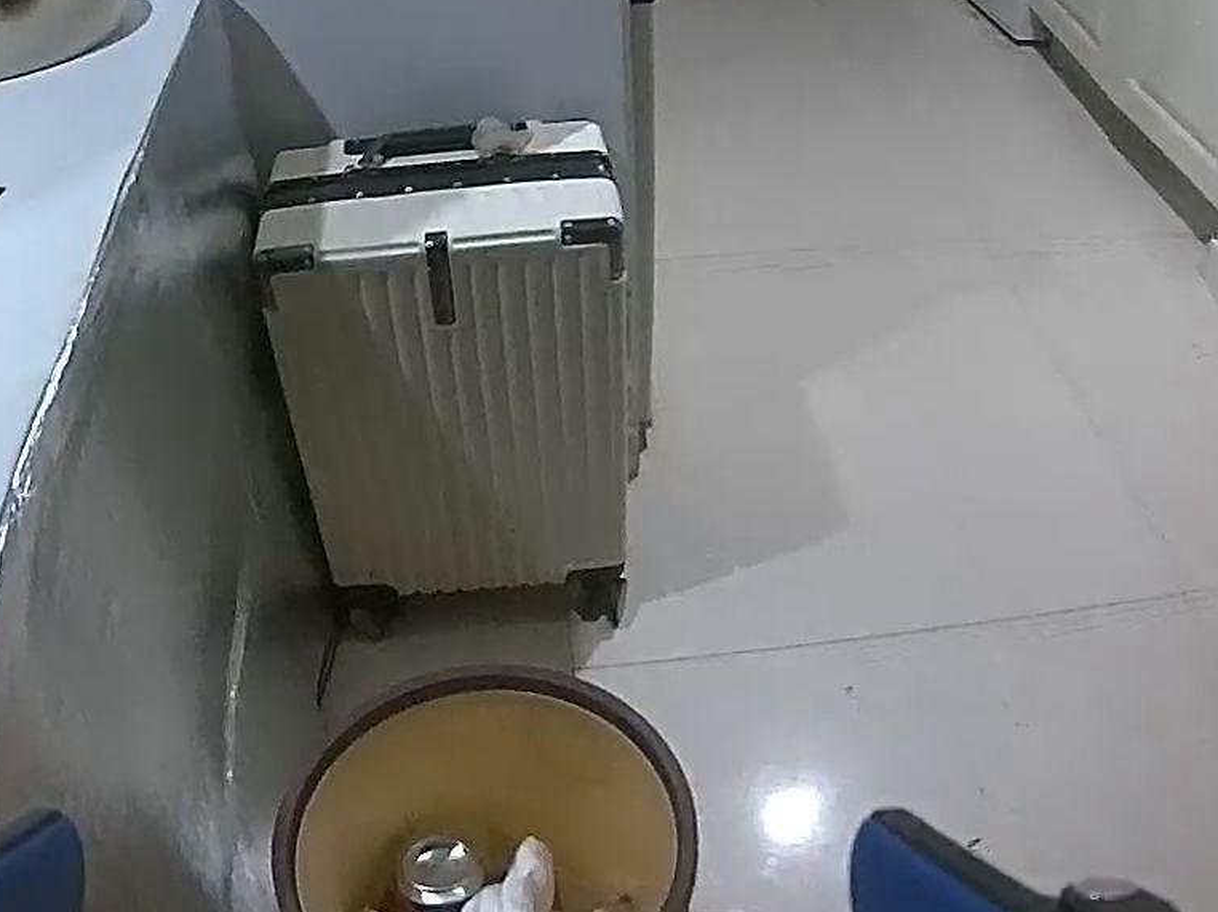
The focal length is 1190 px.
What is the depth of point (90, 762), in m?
0.60
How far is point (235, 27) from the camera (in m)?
1.10
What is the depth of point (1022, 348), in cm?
167.1
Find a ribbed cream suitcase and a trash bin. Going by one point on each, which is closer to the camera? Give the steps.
Ribbed cream suitcase: pixel (446, 294), depth ≈ 107.8 cm
Trash bin: pixel (499, 756), depth ≈ 79.0 cm
Compare the depths: 79.0 < 107.8
Answer: trash bin
